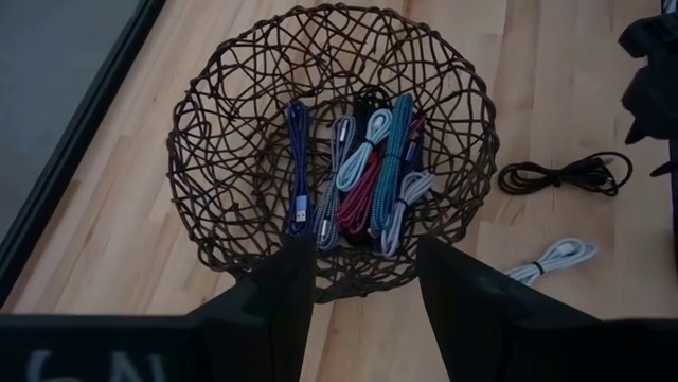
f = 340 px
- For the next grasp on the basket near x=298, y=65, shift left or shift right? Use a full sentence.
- The basket near x=298, y=65 is positioned to the gripper's left.
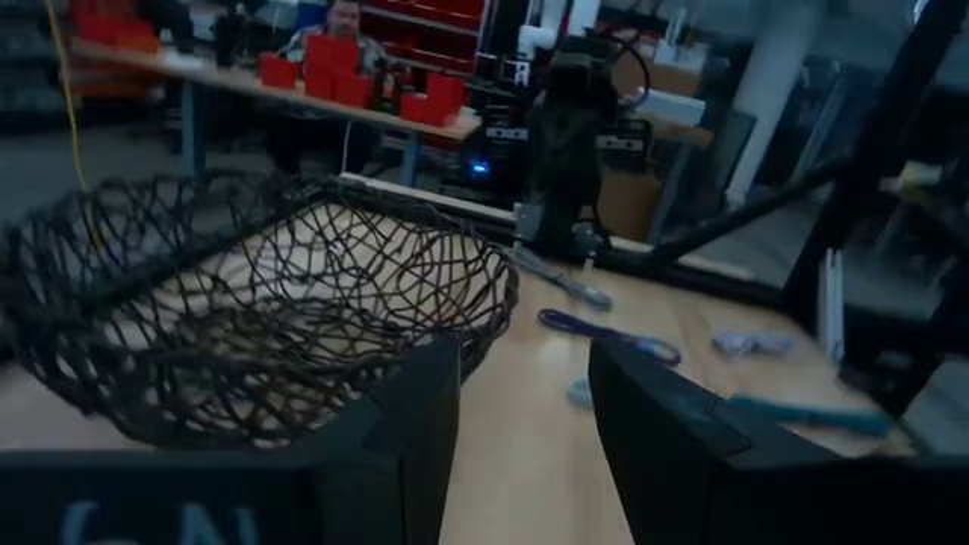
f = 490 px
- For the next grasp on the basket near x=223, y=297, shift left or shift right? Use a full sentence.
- The basket near x=223, y=297 is positioned to the gripper's left.
